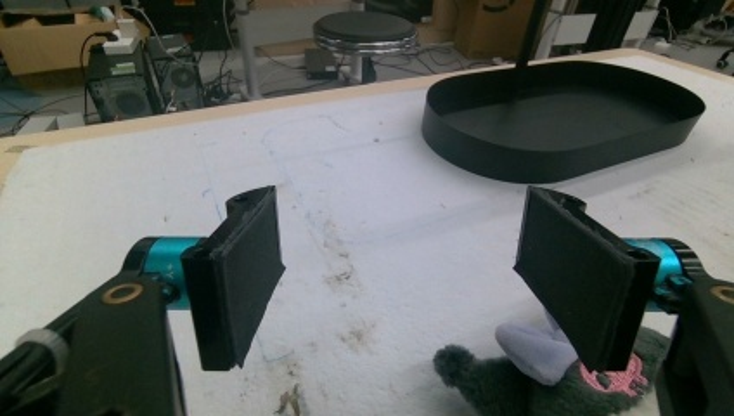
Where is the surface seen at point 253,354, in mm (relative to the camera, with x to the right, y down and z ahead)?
(-53, 68, 175)

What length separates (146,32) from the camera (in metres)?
1.571

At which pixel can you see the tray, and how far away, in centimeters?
(554,156), 27.8 centimeters

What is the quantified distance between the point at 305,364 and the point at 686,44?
4234 mm

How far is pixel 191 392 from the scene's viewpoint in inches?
6.33

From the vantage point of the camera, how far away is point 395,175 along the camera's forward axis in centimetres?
29.4

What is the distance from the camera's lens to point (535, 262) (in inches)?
4.11

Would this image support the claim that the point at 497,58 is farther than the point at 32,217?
Yes

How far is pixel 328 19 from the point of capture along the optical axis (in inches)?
45.04

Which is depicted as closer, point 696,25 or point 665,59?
point 665,59

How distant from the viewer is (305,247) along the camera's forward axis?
231 mm

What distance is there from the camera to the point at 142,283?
0.069 metres

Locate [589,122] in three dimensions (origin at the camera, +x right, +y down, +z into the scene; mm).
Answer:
(230, -89, 386)

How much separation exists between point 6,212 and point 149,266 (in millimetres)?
253

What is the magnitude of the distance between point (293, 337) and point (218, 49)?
257.0cm

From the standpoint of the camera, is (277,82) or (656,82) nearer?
(656,82)

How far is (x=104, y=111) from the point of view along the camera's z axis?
120.5 centimetres

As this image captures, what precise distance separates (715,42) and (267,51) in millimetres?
3665

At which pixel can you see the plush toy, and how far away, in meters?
[535, 364], 0.130 meters
